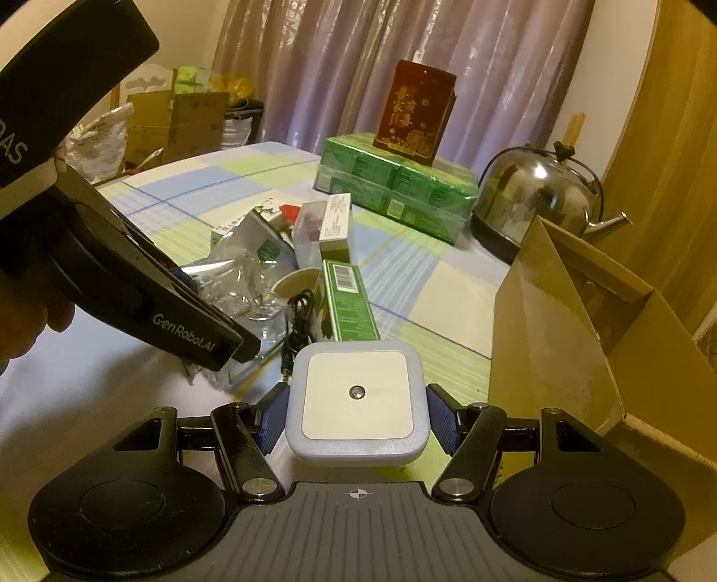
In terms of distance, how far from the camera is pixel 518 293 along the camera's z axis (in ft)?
1.022

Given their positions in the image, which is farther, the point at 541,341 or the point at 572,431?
the point at 541,341

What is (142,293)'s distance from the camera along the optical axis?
0.082m

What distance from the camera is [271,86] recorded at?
1.288 metres

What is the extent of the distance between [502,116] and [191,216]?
1300 mm

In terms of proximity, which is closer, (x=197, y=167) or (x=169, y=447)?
(x=169, y=447)

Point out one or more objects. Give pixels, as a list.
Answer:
- open brown cardboard box [560,323]

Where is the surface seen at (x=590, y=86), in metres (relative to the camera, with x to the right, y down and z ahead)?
(0.734, -0.715, 0.670)

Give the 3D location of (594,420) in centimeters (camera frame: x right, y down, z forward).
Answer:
(10.4, 4.7, 11.4)

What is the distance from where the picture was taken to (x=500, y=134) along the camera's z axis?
116.1 centimetres

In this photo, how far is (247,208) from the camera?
1.409 feet

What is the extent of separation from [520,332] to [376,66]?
138.0 cm

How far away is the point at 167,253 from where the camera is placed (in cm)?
30.4

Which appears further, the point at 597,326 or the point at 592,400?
the point at 597,326

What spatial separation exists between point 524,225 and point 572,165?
169 millimetres

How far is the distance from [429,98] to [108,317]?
544mm

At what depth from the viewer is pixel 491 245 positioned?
556mm

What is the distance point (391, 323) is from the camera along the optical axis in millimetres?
318
